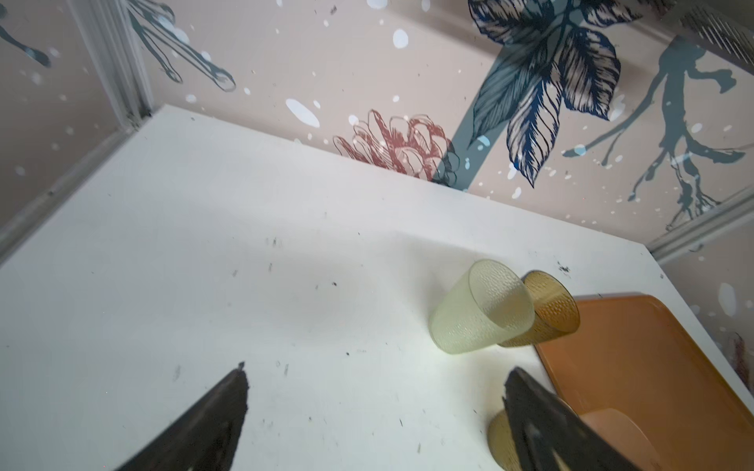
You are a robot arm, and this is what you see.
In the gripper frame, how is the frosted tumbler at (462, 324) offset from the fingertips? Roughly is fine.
Right: 10 cm; down: 13 cm; forward: 15 cm

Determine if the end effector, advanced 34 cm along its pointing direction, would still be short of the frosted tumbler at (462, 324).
Nope

